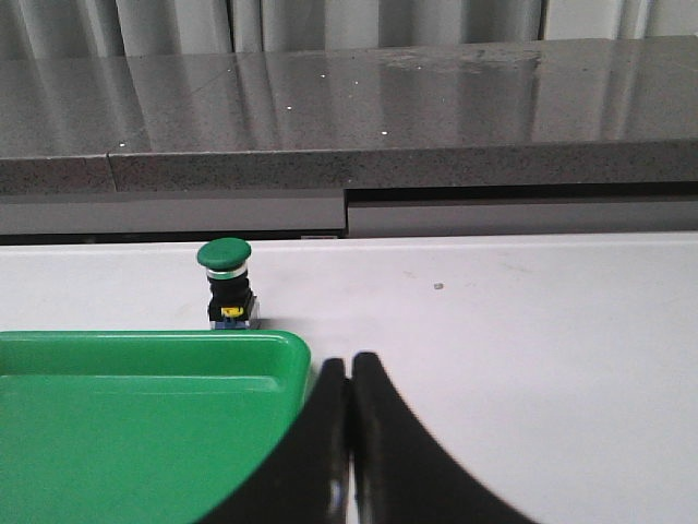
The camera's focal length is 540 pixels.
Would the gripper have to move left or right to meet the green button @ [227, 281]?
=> left
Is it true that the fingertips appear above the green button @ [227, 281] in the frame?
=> no
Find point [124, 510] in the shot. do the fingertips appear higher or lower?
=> higher
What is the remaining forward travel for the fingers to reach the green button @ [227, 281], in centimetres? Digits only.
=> 24.9
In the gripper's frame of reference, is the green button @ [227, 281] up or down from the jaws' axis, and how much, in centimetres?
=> 8.3 down
